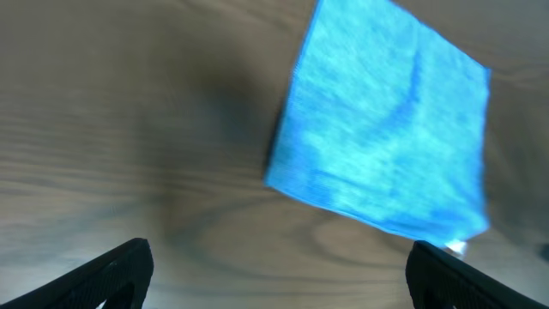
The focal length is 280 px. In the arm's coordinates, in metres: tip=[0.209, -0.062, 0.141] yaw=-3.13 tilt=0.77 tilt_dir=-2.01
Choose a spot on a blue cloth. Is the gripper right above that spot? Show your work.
Blue cloth: at (376, 159)
Going straight down, the gripper lands at: (203, 232)
Error right in the picture ~ 0.187 m
Error up in the picture ~ 0.079 m
Picture right, in the arm's axes = (cos(yaw), sin(yaw)) = (cos(-3.13), sin(-3.13)) = (-1.000, -0.012)
Picture up, in the arm's axes = (-sin(yaw), cos(yaw)) = (0.012, -1.000)
Move = error right * picture right + error up * picture up = 0.187 * (-1.000, -0.012) + 0.079 * (0.012, -1.000) = (-0.186, -0.081) m
Target = tip + move = (0.209, -0.062) + (-0.186, -0.081) = (0.023, -0.143) m
Distance to move = sqrt((-0.186)**2 + (-0.081)**2) = 0.203 m
Lined up (within 0.02 m)? 0.203 >= 0.02, so no
